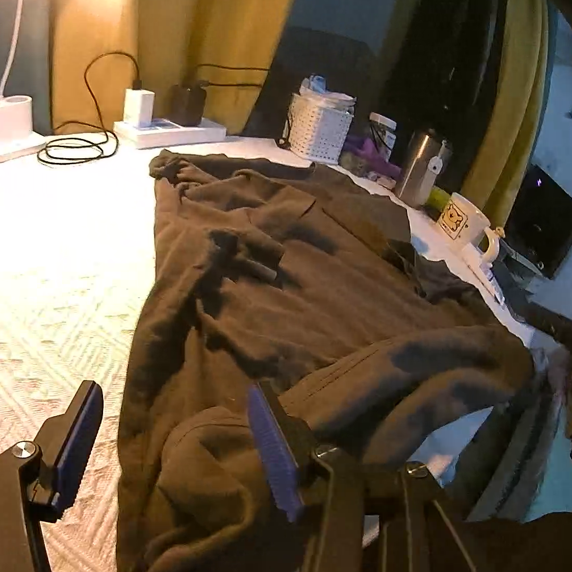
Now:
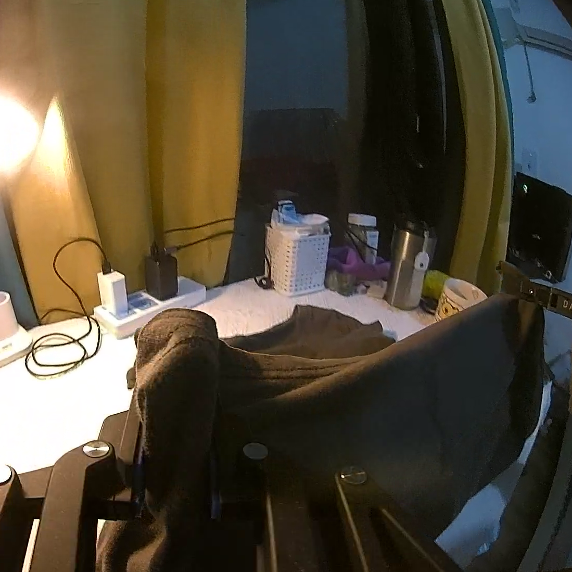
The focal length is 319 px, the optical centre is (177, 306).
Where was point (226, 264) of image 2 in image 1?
[248, 118]
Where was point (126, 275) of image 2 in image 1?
[155, 94]
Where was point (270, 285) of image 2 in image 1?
[286, 146]
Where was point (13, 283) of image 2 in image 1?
[38, 88]
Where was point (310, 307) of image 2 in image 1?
[326, 167]
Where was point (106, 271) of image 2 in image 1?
[136, 88]
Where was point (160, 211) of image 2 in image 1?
[198, 50]
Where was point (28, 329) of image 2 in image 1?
[42, 135]
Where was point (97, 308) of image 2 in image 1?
[117, 123]
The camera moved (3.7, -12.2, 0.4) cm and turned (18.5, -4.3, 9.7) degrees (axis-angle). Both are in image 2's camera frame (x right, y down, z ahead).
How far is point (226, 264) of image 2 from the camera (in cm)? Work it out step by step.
Match in image 1: (248, 118)
Lens distortion: too large to triangulate
Estimated depth ≈ 59.5 cm
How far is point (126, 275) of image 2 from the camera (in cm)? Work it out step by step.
Match in image 1: (155, 94)
Lens distortion: too large to triangulate
Estimated depth ≈ 52.5 cm
